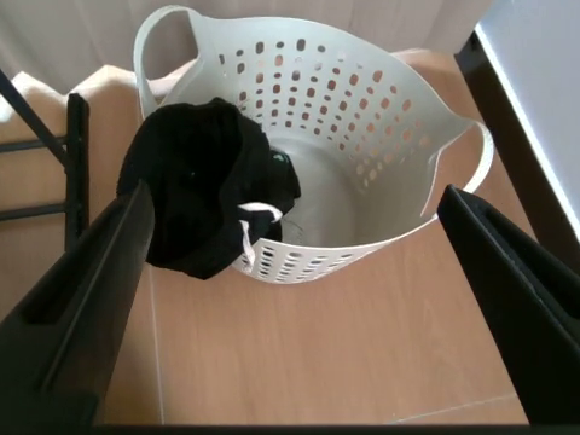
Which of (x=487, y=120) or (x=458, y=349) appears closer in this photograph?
(x=458, y=349)

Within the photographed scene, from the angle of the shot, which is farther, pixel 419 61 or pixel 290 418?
pixel 419 61

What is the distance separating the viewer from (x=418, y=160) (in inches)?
24.18

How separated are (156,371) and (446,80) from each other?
3.130 ft

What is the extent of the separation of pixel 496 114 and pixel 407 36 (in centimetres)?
27.9

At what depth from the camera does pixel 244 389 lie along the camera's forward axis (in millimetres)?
696

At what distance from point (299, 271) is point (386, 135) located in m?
0.287

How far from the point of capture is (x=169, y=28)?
80.3 centimetres

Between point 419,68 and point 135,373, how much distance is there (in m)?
0.966

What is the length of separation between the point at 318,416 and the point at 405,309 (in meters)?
0.263

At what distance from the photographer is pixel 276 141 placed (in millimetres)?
855

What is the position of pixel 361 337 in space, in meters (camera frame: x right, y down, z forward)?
(0.136, 0.228, 0.758)

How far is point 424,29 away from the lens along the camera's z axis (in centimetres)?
95.9

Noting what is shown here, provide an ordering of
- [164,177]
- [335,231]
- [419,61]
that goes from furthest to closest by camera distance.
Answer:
1. [419,61]
2. [335,231]
3. [164,177]

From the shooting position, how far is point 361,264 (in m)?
0.818

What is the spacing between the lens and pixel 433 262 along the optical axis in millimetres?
842

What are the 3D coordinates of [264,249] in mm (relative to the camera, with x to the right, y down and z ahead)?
(-33, 41, 505)

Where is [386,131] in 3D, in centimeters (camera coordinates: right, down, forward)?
(16.7, -15.0, 69.6)

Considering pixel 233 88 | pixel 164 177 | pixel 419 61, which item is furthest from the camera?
pixel 419 61

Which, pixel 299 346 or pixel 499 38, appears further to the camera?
pixel 499 38

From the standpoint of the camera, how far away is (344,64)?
0.662 m

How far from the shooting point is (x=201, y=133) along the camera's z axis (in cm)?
49.0

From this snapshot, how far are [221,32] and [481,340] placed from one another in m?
0.726
